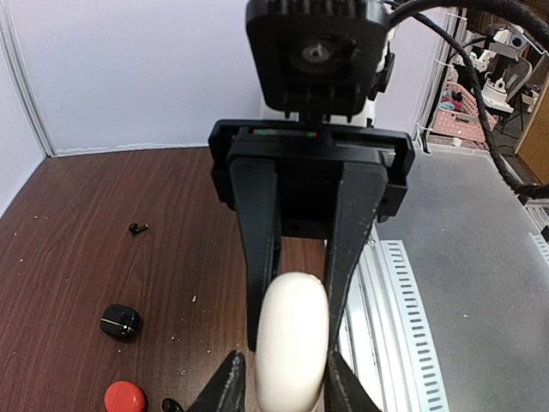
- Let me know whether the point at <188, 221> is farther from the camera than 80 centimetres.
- no
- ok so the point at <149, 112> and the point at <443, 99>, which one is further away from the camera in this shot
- the point at <443, 99>
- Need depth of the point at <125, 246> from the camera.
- 41.5 centimetres
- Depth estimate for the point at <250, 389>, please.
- 28.4 centimetres
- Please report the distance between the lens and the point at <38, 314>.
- 31.3 centimetres
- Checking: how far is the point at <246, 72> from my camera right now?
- 55.2 centimetres
